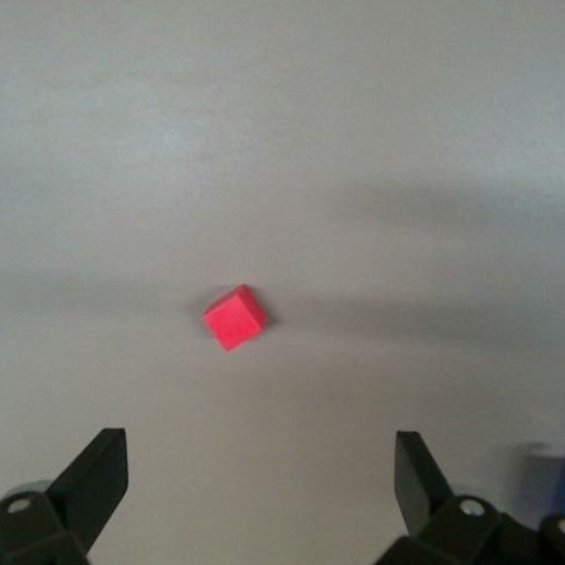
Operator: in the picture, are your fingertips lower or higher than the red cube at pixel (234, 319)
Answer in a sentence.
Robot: In the picture, the fingertips appear lower than the red cube at pixel (234, 319).
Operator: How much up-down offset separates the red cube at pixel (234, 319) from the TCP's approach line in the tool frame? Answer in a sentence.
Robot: According to the wrist camera, the red cube at pixel (234, 319) sits relative to the claw's center line at 2.1 centimetres up.
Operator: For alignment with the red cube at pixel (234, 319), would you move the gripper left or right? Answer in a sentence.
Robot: To line up with the red cube at pixel (234, 319), the gripper must shift left.
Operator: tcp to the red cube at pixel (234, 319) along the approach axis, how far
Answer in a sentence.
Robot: The forward offset of the red cube at pixel (234, 319) from the gripper's fingertips along the gripper's pointing direction is 18.8 centimetres.
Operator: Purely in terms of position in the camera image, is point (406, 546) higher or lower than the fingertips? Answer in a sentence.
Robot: Point (406, 546) is lower in the camera image.
